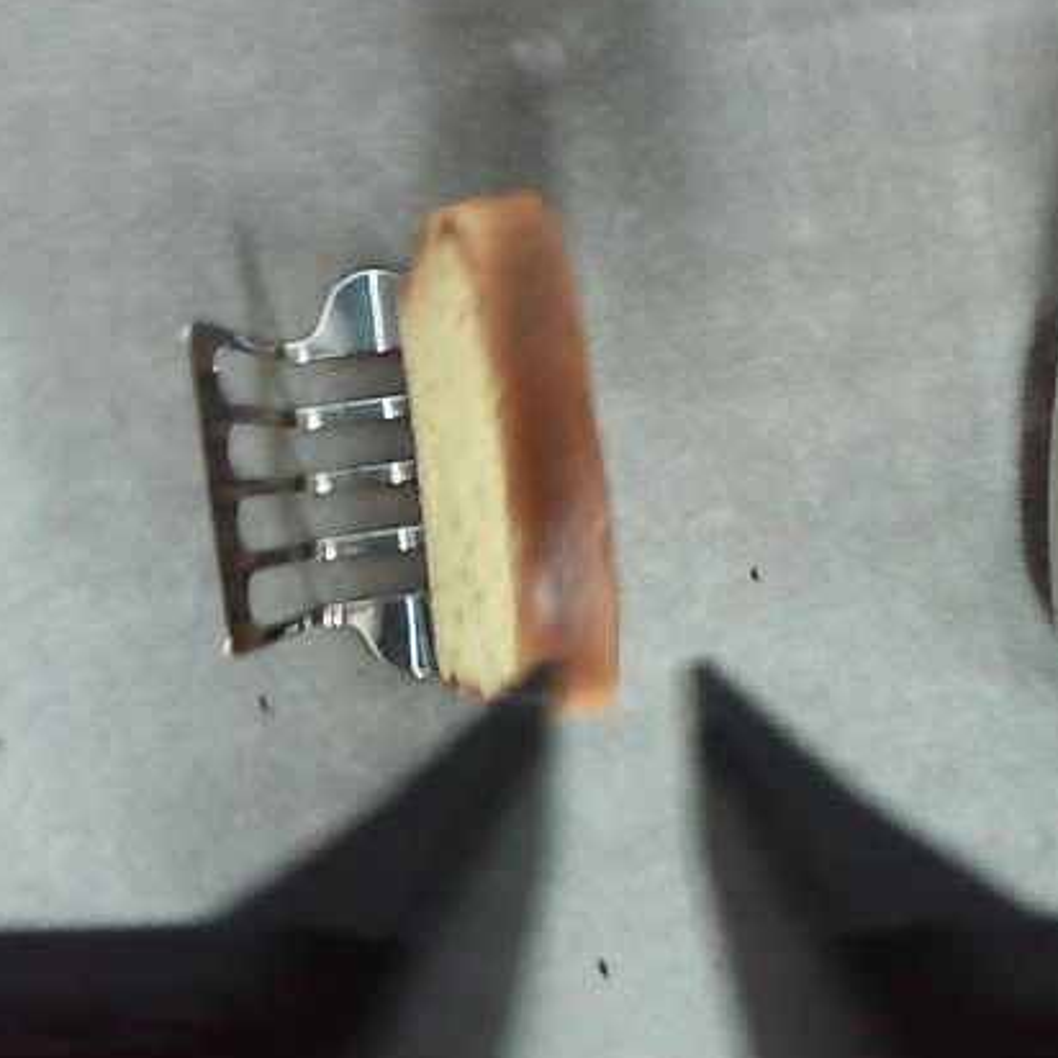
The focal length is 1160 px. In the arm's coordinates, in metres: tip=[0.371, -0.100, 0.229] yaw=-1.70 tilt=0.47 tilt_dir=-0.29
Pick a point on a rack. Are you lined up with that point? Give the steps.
Rack: pixel (312, 484)
Spot straight below the gripper: (586, 653)
Error right in the picture ≈ -0.074 m
Error up in the picture ≈ 0.042 m
Picture right, in the arm's axes = (cos(yaw), sin(yaw)) = (cos(-1.70), sin(-1.70)) = (-0.129, -0.992)
Picture up, in the arm's axes = (-sin(yaw), cos(yaw)) = (0.992, -0.129)
Move = error right × picture right + error up × picture up = -0.074 × (-0.129, -0.992) + 0.042 × (0.992, -0.129) = (0.051, 0.068) m
Goal = tip + move = (0.371, -0.100) + (0.051, 0.068) = (0.422, -0.032) m
Distance to move = √(0.051² + 0.068²) = 0.085 m
Lined up (within 0.02 m)? 0.085 ≥ 0.02, so no
